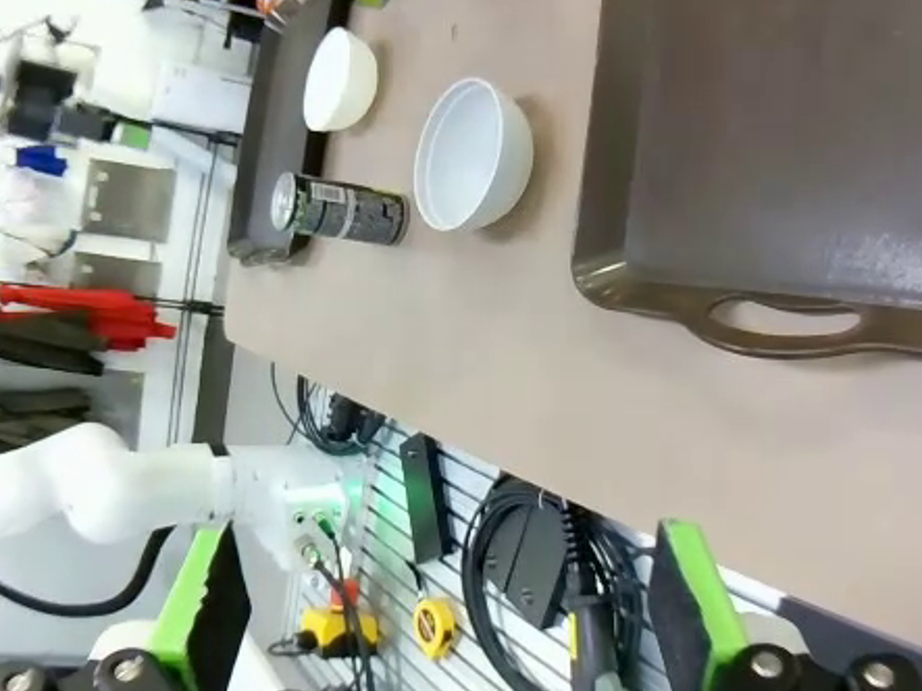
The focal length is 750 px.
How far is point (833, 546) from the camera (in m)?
0.305
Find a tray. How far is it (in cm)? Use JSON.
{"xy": [827, 128], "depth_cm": 32.5}
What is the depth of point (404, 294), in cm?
67.7
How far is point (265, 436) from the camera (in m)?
3.657
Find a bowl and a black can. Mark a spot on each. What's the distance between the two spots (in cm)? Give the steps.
Bowl: at (340, 80), depth ~ 75.8 cm
Black can: at (317, 209), depth ~ 63.7 cm
Difference across the image ~ 15.8 cm
Depth difference = 75.8 - 63.7 = 12.1 cm
Distance = sqrt(difference across the image**2 + depth difference**2) = sqrt(15.8**2 + 12.1**2) = 19.9 cm
